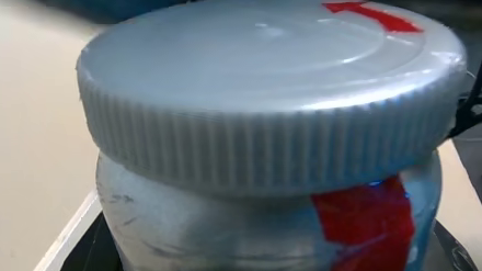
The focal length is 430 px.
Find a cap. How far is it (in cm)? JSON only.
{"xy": [266, 93], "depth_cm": 5.6}
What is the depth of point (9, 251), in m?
0.242
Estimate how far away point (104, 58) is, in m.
0.068
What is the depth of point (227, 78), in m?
0.060
